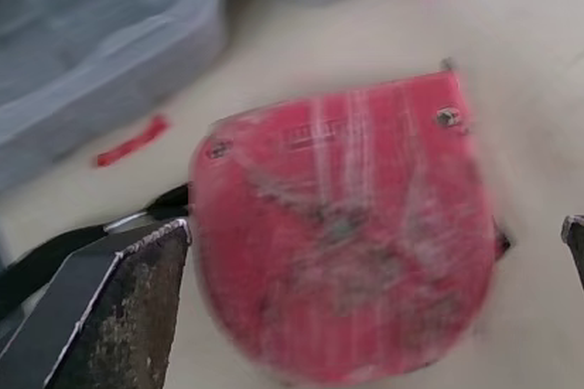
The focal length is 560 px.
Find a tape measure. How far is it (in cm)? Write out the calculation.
Position in the image: (347, 241)
Edges: (201, 268), (491, 206)
Size in the image = sqrt((491 - 201)^2 + (268 - 206)^2) = 297 px
True size ≈ 5.3 cm
Depth = focal length * true size / size in the image = 560 * 5.3 / 297 = 10.0 cm
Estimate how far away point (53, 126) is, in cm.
11.3
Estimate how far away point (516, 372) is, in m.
0.10
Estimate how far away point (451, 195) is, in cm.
10.1
